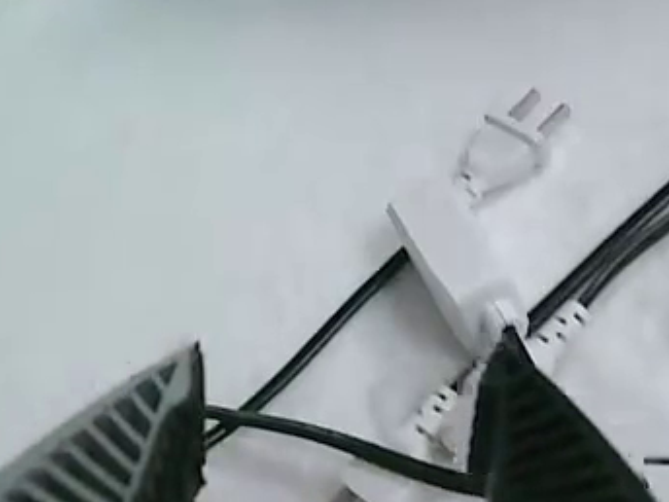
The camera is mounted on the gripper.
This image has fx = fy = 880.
The distance from the camera to pixel column 605, row 322 comes out to 24.8 centimetres.
The direct distance between pixel column 140, row 119 and pixel column 475, row 349 works out to 21.0 centimetres.
Measured from the camera, pixel column 28, row 201 sits behind pixel column 475, row 349 by 14.6 centimetres.
Along the optical axis, pixel column 140, row 119 lies beyond pixel column 461, row 150 by 8.4 centimetres.
Pixel column 391, row 343 is at a depth of 26.9 centimetres.
